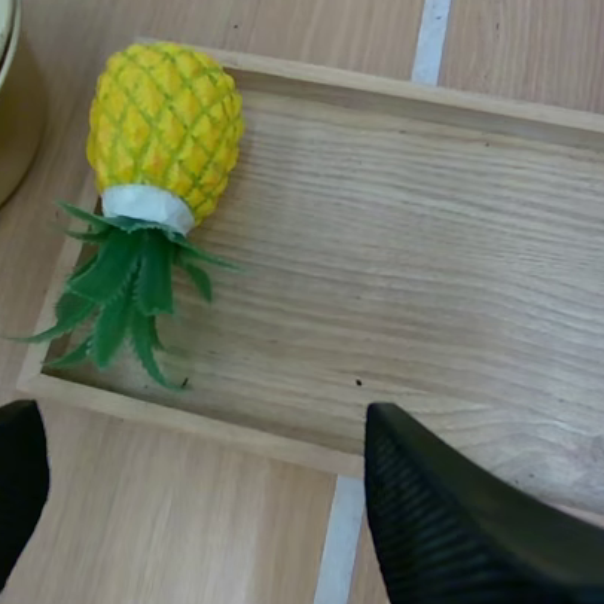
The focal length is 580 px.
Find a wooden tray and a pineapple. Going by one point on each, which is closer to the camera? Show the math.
Wooden tray: pixel (509, 270), depth ≈ 23.2 cm
Pineapple: pixel (165, 109), depth ≈ 19.8 cm
Comparison: 19.8 < 23.2
Closer: pineapple
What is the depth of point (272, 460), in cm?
22.8
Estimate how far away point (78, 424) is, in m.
0.237
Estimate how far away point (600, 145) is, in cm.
23.6
